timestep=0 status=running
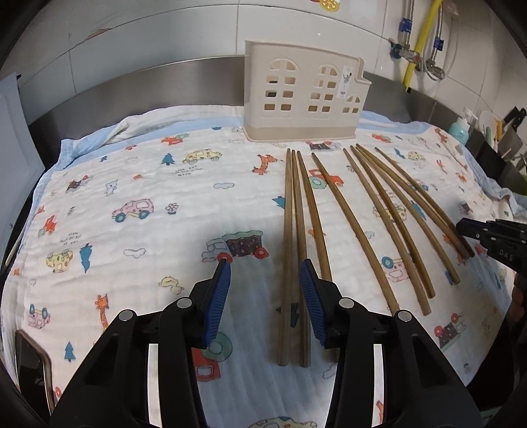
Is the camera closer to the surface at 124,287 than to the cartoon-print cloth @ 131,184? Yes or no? Yes
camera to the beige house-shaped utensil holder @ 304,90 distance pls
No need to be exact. 23cm
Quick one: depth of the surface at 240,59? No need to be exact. 27cm
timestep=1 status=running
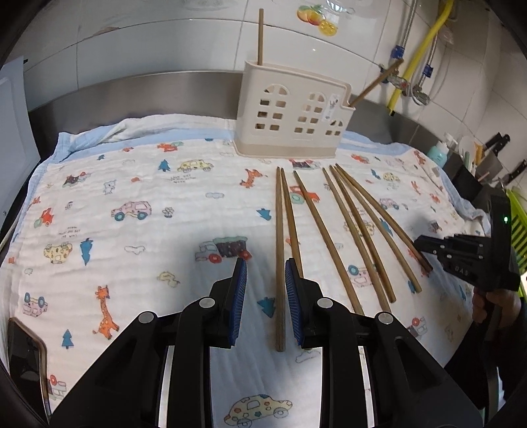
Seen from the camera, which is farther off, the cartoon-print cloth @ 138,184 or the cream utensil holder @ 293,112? The cream utensil holder
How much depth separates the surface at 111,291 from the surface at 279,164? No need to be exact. 18cm
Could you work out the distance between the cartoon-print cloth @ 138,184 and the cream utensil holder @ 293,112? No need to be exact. 23cm
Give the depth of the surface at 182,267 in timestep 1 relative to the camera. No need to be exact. 17cm
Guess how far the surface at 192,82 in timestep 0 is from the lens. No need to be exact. 28cm
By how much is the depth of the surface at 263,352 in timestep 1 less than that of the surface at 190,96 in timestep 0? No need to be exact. 16cm
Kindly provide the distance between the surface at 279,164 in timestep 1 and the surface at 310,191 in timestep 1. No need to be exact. 7cm
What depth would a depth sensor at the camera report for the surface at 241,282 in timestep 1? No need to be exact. 10cm
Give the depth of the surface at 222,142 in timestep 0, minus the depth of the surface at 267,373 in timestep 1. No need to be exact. 15cm
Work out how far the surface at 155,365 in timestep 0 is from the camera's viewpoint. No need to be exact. 9cm
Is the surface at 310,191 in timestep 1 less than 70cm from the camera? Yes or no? Yes
